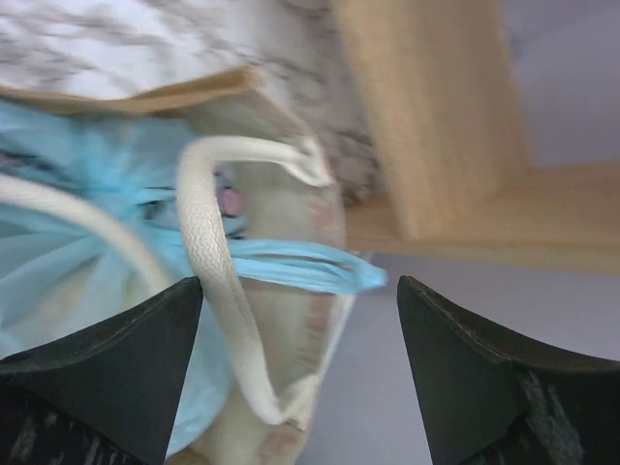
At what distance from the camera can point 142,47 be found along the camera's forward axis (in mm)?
410

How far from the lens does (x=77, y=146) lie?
0.216 meters

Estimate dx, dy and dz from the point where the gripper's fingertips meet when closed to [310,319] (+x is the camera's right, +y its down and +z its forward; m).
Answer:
(0.005, 0.039, 0.115)

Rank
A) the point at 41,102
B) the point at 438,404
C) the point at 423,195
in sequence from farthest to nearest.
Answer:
the point at 423,195
the point at 41,102
the point at 438,404

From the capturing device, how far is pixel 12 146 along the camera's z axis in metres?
0.198

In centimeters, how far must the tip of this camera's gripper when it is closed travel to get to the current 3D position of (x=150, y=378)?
6.3

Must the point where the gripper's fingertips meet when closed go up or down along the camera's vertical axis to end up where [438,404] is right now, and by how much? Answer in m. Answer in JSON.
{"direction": "down", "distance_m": 0.026}

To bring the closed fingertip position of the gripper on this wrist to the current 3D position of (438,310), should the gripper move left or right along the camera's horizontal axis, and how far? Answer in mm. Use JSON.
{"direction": "right", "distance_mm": 41}

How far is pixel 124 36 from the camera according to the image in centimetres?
40.0

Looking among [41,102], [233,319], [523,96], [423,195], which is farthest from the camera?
[523,96]

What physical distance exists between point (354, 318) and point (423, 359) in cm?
48.8

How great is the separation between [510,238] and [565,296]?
0.187m

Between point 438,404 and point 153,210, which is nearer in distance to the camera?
point 438,404

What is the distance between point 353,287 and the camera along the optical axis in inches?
10.06

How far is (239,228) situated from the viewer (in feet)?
1.024

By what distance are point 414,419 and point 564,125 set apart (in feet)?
1.386

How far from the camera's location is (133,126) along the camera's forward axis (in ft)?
0.759

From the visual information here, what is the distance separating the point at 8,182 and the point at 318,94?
41.6cm

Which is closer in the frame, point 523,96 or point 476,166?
point 476,166

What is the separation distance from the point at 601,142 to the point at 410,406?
397mm

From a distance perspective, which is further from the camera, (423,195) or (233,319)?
(423,195)

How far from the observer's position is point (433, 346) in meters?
0.105

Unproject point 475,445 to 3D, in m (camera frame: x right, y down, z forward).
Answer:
(0.034, 0.044, 0.079)

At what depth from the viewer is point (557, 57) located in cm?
52.6

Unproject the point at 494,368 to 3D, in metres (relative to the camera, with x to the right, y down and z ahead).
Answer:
(0.034, 0.025, 0.070)

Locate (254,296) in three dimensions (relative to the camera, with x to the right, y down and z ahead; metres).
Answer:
(-0.044, 0.047, 0.289)

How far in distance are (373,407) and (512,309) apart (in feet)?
0.735
